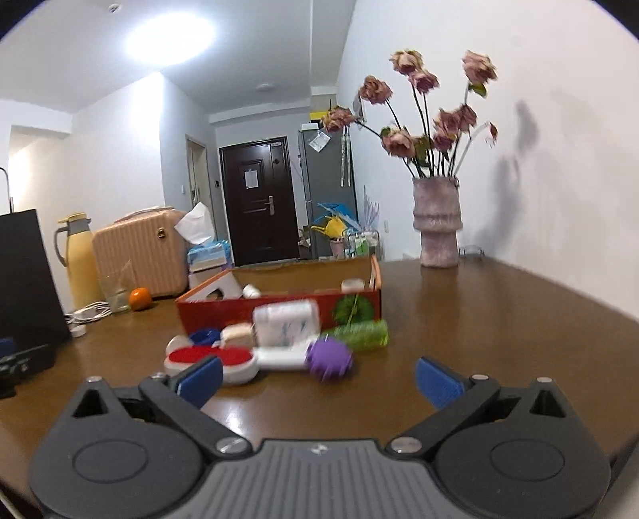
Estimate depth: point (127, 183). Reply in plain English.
From where the picture was taken, point (127, 183) is about 2.49 meters away.
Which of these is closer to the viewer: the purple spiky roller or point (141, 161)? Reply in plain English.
Of the purple spiky roller and point (141, 161), the one in front from the camera's view is the purple spiky roller.
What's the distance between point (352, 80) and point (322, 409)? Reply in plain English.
Going straight from point (352, 80) to point (322, 409) covers 2.89 meters.
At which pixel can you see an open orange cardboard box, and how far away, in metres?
(229, 311), 0.43 meters
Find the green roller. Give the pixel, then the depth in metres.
(360, 335), 0.37 meters
